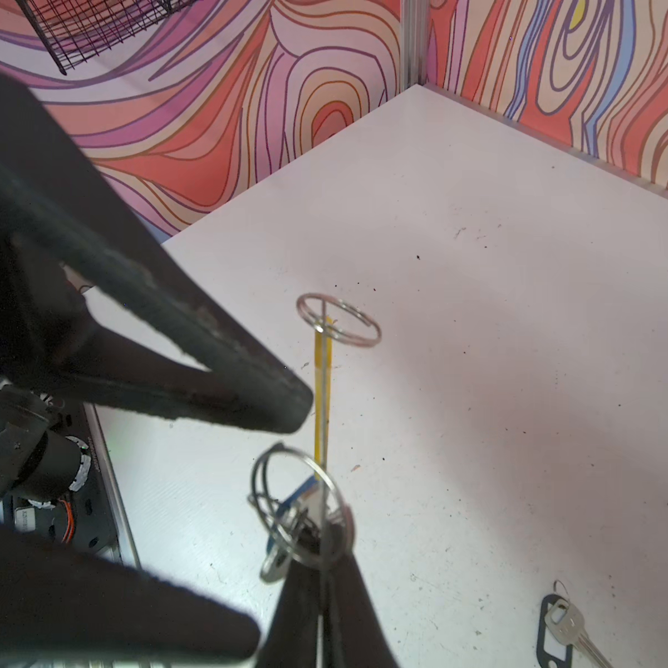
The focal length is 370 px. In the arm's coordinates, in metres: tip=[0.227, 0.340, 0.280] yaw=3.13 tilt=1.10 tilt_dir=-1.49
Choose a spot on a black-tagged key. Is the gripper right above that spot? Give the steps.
Black-tagged key: pixel (558, 630)
Where the gripper would land: (371, 595)
Error right in the picture ≈ 0.136 m
Error up in the picture ≈ -0.022 m
Picture right, in the arm's axes = (cos(yaw), sin(yaw)) = (cos(3.13), sin(3.13)) = (-1.000, 0.012)
Picture up, in the arm's axes = (-sin(yaw), cos(yaw)) = (-0.012, -1.000)
Move = error right × picture right + error up × picture up = 0.136 × (-1.000, 0.012) + (-0.022) × (-0.012, -1.000) = (-0.136, 0.024) m
New position = tip + move = (0.227, 0.340) + (-0.136, 0.024) = (0.091, 0.364) m
Length of the move = √((-0.136)² + 0.024²) = 0.138 m
Lined up (within 0.02 m)? 0.138 ≥ 0.02, so no
